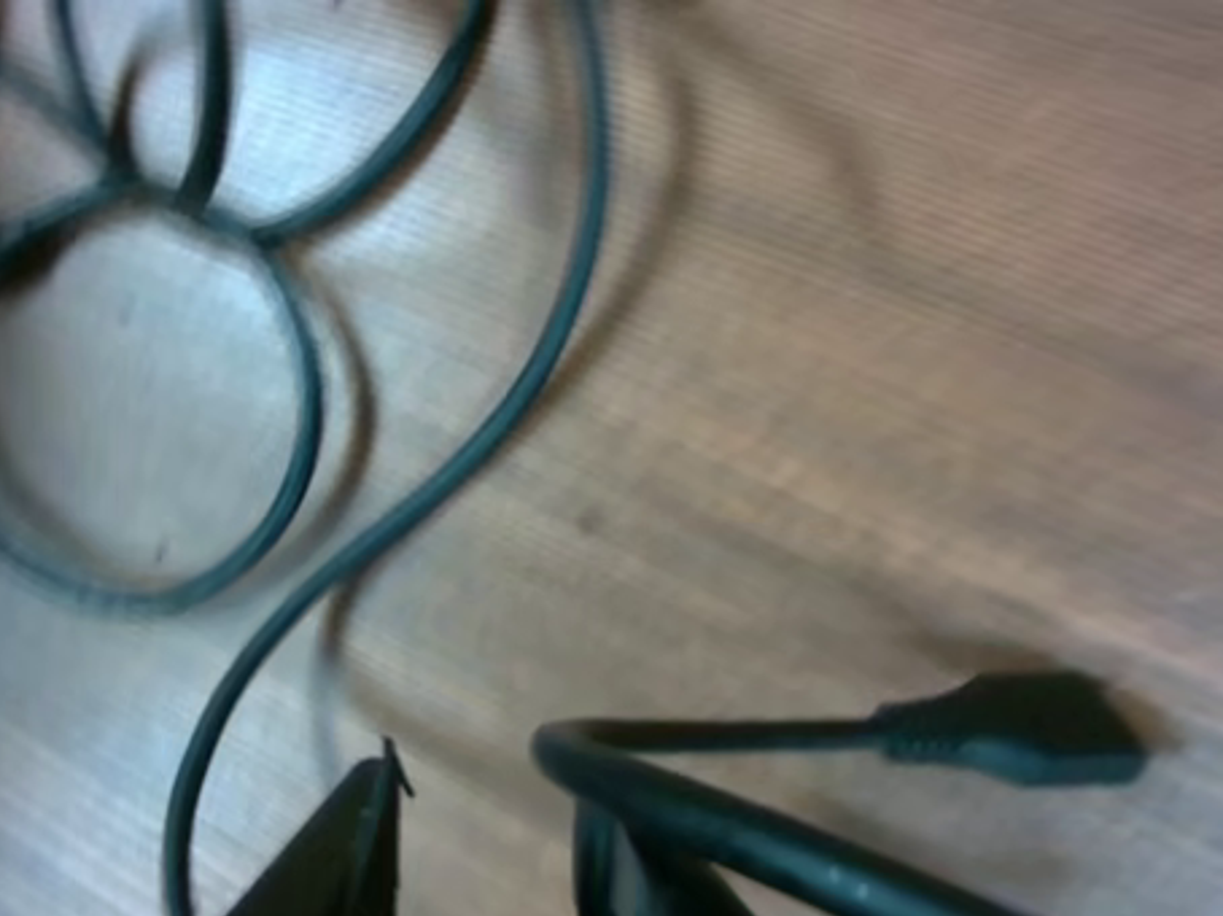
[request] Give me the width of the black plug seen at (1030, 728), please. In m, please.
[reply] 0.020 metres
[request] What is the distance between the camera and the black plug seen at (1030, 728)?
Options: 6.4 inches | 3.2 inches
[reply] 6.4 inches
